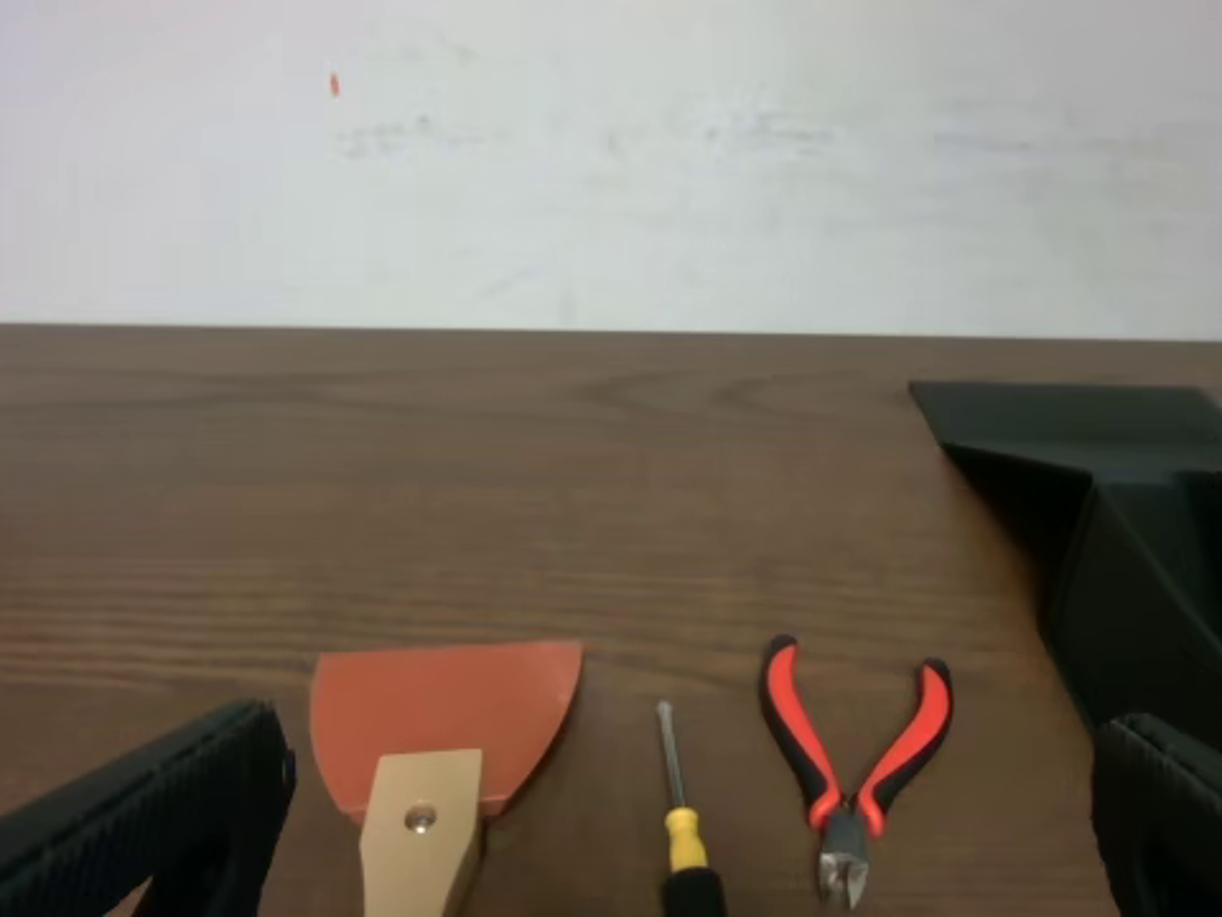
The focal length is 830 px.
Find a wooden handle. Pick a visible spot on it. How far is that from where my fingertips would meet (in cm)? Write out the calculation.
Where the fingertips would meet: at (689, 753), depth ≈ 9.5 cm
Wooden handle: at (421, 824), depth ≈ 25.7 cm
Ahead = object depth − fingertip depth = 25.7 − 9.5 = 16.2 cm
Right of the fingertips ≈ -8.5 cm
Down from the fingertips ≈ 8.0 cm
Straight-line distance = √(ahead² + right² + down²) = √(16.2² + (-8.5)² + 8.0²) = 20.0 cm
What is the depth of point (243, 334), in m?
0.619
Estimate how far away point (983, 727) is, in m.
0.314
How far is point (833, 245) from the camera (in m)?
0.635
